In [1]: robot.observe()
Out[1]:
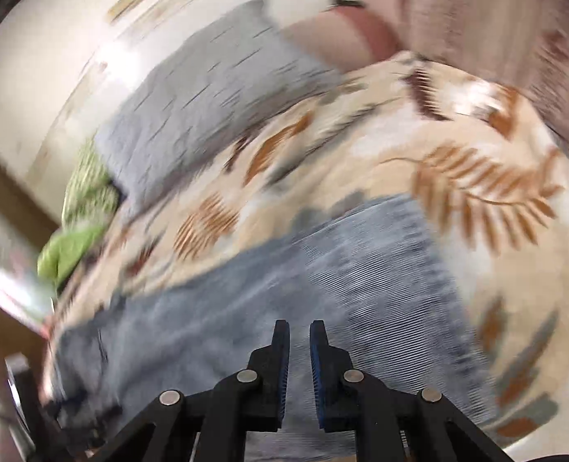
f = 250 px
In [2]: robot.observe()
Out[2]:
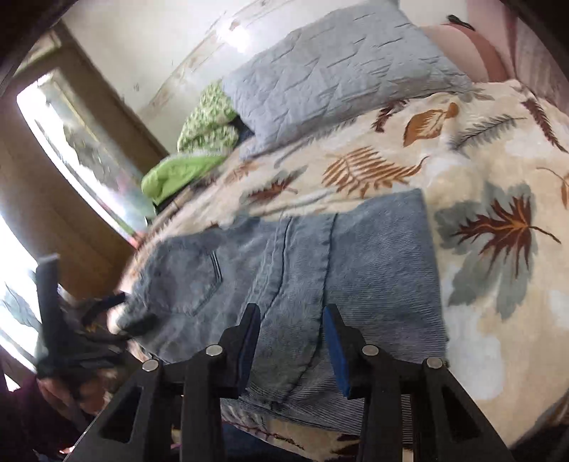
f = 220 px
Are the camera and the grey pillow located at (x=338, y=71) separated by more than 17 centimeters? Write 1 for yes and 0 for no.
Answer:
1
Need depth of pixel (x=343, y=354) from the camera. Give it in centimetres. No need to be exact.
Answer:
~8 centimeters
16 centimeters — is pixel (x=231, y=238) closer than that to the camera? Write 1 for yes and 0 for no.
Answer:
0
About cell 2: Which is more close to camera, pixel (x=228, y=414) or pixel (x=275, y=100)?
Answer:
pixel (x=228, y=414)
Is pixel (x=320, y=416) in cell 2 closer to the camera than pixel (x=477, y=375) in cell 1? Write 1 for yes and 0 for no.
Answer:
0
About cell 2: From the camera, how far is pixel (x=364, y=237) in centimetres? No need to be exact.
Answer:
~16 centimeters
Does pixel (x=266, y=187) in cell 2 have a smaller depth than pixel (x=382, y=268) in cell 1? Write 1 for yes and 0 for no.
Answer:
0
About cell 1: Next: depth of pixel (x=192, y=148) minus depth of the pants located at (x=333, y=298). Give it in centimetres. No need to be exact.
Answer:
~36 centimeters
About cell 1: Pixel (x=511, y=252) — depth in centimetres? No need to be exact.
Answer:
~12 centimeters
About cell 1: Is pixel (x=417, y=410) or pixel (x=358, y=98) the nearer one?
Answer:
pixel (x=417, y=410)
